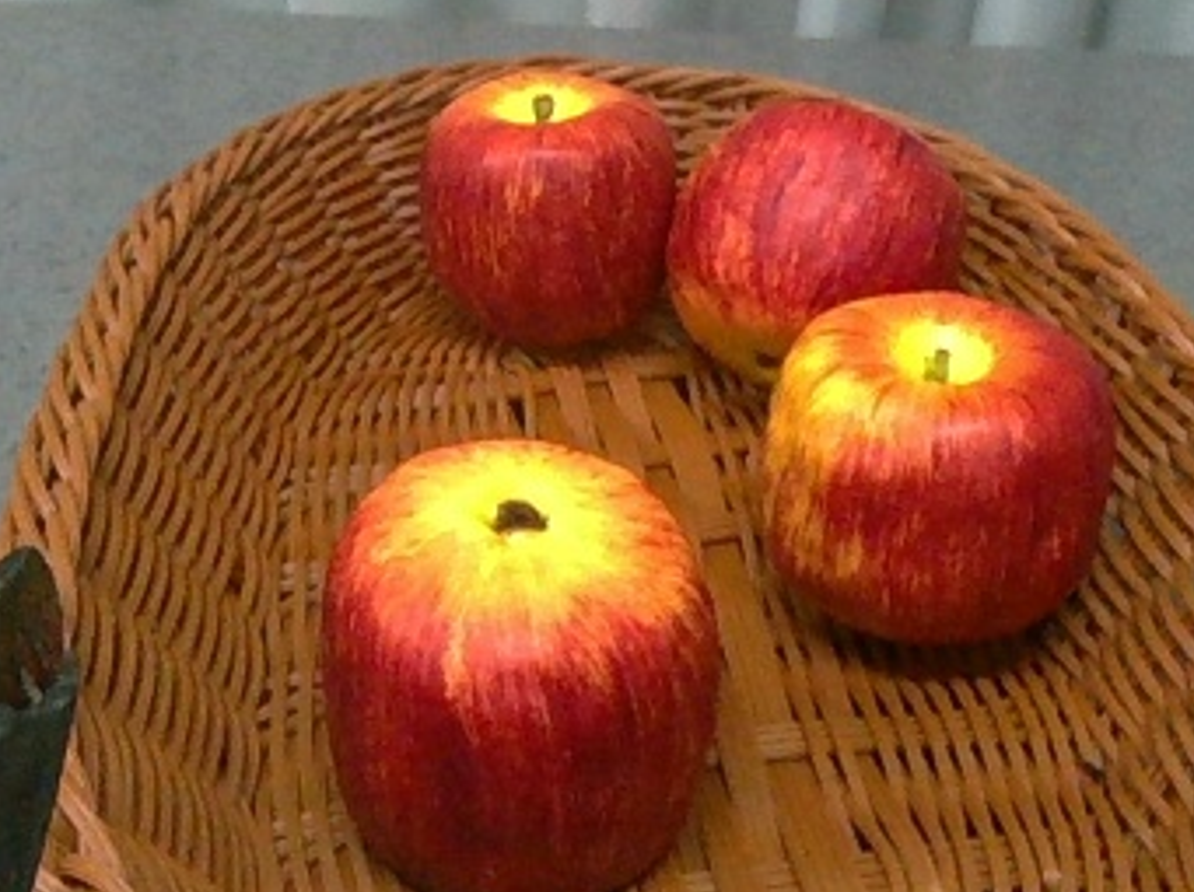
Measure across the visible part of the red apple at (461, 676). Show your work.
Real size ≈ 6.3 cm
Endpoints: (323, 676), (716, 676)
Size in the image = 716 - 323 = 393 px
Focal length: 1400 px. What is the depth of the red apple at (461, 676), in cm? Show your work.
Distance from the camera = focal length * real size / size in the image = 1400 * 6.3 / 393 = 22.4 cm
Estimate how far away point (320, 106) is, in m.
0.394
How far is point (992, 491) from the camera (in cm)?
25.4
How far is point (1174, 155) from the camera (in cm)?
54.9
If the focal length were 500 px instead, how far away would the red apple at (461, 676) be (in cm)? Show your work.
Distance from the camera = focal length * real size / size in the image = 500 * 6.3 / 393 = 8.0 cm
